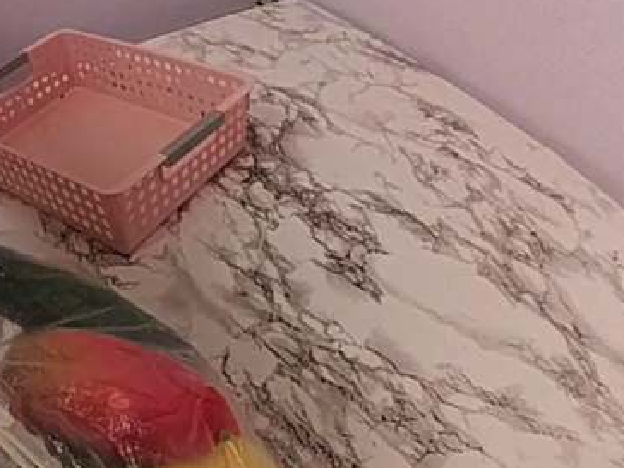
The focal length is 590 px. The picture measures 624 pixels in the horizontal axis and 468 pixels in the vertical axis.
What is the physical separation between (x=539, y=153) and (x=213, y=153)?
0.372m

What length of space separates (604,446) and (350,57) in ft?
1.885

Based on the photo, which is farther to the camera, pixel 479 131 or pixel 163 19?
pixel 163 19

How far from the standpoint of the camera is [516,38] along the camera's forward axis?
0.654m

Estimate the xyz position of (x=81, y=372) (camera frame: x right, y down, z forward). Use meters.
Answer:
(-0.094, 0.057, 0.225)

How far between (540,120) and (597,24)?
0.145m

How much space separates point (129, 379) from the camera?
23.0cm

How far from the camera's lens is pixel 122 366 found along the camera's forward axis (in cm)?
23.5

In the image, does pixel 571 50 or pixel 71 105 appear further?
pixel 71 105

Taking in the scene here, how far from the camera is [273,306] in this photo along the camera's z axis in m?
0.481

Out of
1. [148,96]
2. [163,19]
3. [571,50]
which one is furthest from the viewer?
[163,19]

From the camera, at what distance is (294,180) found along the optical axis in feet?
1.944

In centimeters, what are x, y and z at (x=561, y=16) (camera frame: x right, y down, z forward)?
(28.2, -24.1, 59.2)

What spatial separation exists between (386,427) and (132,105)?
47.9 centimetres

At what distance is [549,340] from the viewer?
0.473 meters

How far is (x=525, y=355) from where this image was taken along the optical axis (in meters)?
0.460

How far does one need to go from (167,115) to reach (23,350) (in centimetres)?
47.4

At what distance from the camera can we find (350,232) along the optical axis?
54.7 centimetres

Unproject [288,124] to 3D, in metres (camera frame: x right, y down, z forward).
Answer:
(-0.024, -0.124, 0.663)

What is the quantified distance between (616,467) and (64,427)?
395mm

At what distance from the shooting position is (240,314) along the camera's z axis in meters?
0.474

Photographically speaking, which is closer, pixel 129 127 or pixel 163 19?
pixel 129 127

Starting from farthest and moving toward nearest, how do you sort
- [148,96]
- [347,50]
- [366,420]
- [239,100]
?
[347,50] > [148,96] > [239,100] > [366,420]
